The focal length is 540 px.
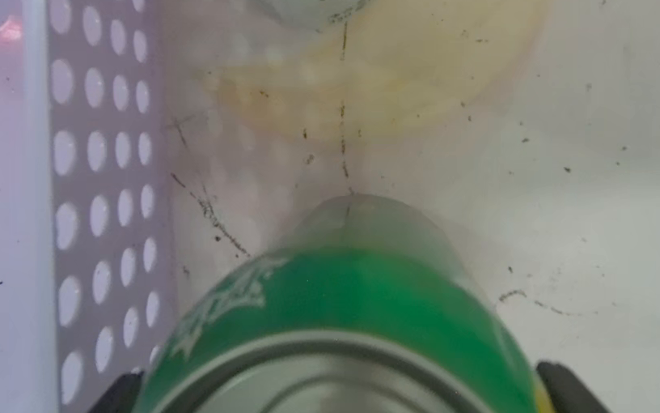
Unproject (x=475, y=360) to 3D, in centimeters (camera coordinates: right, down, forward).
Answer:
(1.7, 1.6, 6.9)

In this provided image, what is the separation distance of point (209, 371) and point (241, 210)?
122 mm

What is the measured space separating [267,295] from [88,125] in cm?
7.4

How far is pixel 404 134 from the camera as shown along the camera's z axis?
181 mm

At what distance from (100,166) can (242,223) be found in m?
0.06

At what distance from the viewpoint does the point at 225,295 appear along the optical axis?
79mm

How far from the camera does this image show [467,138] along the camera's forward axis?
0.590 feet

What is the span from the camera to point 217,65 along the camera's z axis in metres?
0.18

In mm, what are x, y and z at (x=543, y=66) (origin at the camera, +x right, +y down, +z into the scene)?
(71, -44, 175)

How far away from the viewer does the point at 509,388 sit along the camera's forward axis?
0.232 ft

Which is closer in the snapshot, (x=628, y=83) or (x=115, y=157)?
(x=115, y=157)

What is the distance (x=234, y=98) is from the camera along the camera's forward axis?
0.604 feet

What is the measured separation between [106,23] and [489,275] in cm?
13.6

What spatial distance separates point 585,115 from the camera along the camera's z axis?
0.578ft

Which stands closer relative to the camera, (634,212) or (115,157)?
(115,157)

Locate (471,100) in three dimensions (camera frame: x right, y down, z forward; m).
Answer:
(0.047, -0.034, 0.178)

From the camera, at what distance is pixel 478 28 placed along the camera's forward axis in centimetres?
17.6

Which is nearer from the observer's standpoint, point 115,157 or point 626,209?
point 115,157

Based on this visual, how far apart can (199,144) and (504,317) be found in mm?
114

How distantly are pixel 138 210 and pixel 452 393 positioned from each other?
0.374ft

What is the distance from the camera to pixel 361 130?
18.2 cm
